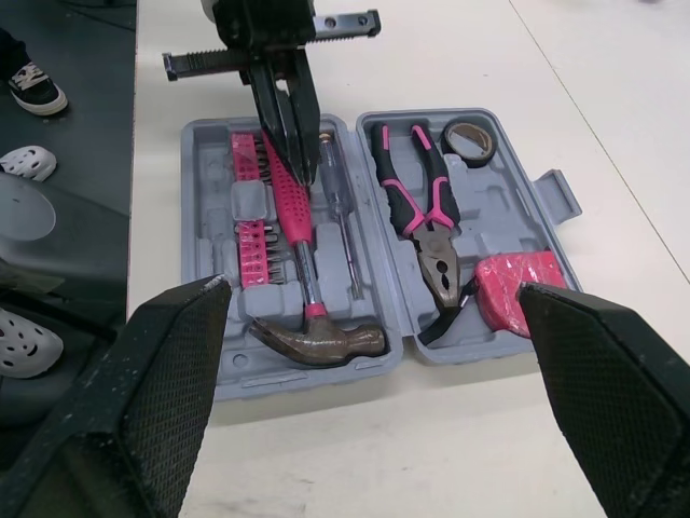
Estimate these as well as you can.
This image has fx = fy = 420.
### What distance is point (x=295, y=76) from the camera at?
24.2 cm

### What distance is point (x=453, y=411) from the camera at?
25.0 cm

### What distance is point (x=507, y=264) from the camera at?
27.6 cm

